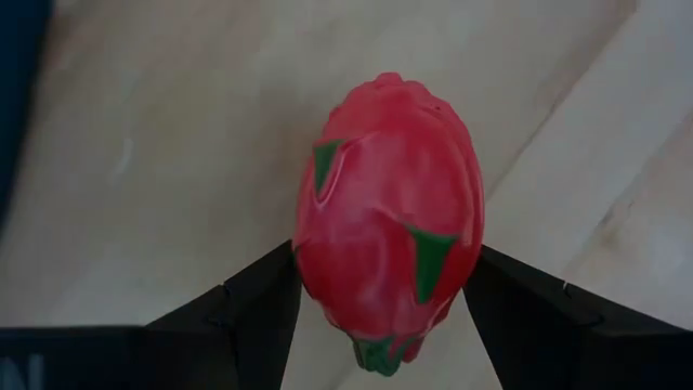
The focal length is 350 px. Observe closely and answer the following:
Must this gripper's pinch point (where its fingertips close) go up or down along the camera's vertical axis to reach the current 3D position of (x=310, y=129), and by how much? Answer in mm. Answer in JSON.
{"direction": "up", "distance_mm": 42}

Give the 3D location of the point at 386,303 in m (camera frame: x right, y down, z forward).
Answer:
(0.008, 0.022, 0.073)

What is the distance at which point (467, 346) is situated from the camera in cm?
14.1

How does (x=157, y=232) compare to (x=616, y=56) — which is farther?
(x=616, y=56)

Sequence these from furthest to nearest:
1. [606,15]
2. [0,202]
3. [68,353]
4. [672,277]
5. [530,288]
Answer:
1. [672,277]
2. [606,15]
3. [0,202]
4. [530,288]
5. [68,353]

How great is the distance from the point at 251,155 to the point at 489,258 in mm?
77

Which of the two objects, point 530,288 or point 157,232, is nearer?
point 530,288

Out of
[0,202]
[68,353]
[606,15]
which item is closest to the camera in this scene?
[68,353]

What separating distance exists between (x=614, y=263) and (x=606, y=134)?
0.056m

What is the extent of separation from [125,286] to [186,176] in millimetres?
41

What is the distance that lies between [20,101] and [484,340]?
14.3 cm

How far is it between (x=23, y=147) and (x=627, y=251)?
0.224 metres

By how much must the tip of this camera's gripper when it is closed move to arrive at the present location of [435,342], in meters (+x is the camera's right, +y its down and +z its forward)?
(0.024, 0.038, 0.028)

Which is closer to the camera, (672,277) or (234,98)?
(234,98)

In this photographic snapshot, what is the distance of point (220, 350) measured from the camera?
0.182 ft

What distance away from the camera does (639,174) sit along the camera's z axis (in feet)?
0.479

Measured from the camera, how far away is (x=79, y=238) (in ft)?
0.349

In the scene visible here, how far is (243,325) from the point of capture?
6.3cm

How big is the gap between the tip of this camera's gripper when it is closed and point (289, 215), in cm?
3.4

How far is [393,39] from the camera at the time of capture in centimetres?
11.7

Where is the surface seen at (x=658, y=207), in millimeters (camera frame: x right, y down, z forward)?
(135, 4, 151)

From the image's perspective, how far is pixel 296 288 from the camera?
0.096 metres

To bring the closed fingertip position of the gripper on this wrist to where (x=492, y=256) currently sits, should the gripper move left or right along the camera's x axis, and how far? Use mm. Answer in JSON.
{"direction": "right", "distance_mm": 27}

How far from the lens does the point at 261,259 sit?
0.299 ft

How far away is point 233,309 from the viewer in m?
0.065

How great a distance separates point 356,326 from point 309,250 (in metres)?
0.019

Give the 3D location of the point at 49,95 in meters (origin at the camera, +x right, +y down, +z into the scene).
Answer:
(-0.086, -0.029, 0.099)
